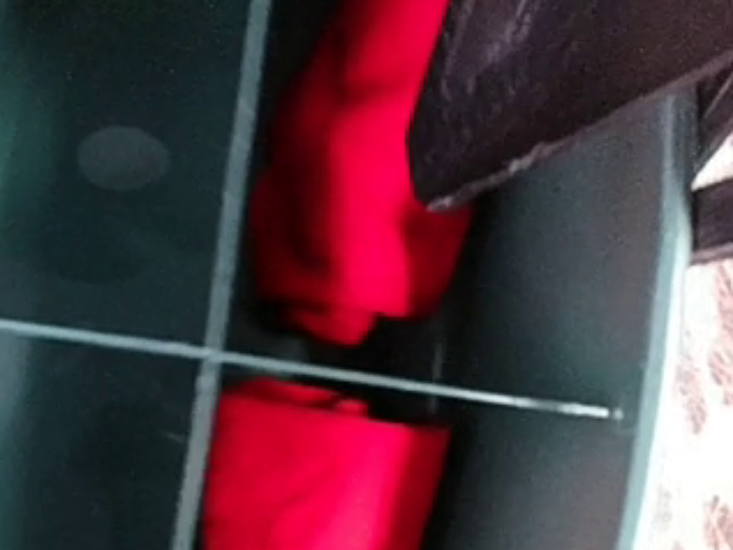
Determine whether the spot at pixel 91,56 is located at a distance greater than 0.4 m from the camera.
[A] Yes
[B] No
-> [B]
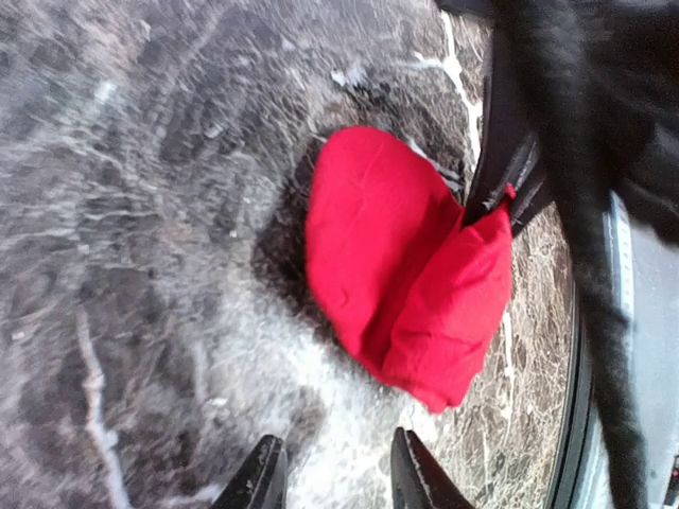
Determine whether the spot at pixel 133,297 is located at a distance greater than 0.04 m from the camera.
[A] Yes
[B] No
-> [A]
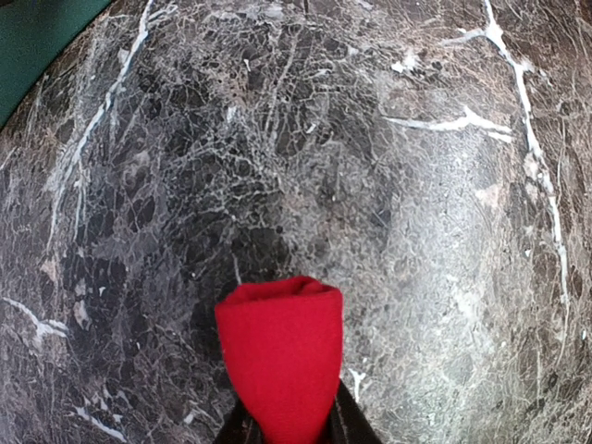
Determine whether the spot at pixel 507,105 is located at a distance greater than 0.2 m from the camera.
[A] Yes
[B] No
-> [B]
